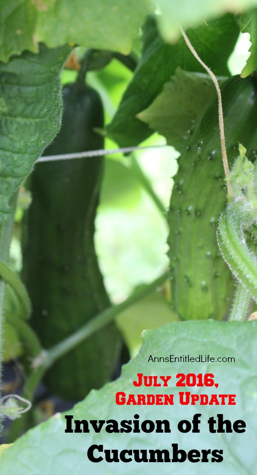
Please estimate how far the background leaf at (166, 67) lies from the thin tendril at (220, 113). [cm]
Around 8.3 centimetres.

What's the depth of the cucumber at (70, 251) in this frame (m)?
Depth: 0.491 metres.

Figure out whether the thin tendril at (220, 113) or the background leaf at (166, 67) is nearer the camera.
The thin tendril is in front.

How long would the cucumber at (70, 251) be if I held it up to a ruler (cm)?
About 20.0 centimetres, I think.

